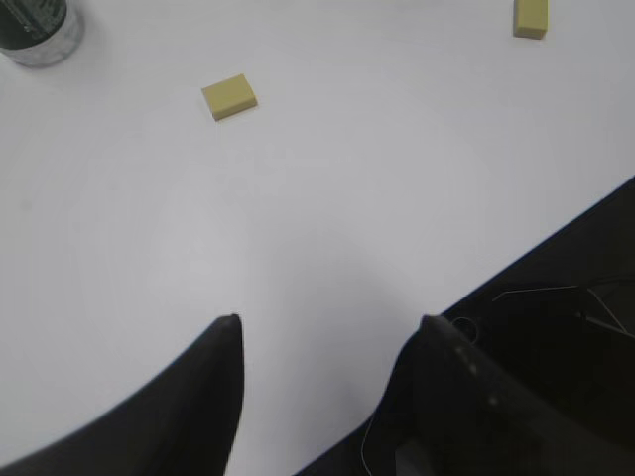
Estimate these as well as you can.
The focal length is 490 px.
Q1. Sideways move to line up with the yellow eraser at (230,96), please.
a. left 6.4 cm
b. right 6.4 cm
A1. a

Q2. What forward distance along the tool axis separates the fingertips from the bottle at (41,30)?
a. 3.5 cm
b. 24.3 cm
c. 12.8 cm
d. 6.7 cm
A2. b

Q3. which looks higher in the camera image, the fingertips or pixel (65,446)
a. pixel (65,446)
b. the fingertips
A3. b

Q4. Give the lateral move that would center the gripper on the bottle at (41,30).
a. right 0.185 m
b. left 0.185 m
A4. b

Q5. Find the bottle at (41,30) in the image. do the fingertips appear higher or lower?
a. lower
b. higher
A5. a

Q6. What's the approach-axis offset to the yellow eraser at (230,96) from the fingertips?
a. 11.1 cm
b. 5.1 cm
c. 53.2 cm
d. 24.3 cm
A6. d

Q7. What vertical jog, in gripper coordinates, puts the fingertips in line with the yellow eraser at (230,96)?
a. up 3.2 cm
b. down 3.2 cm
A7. a

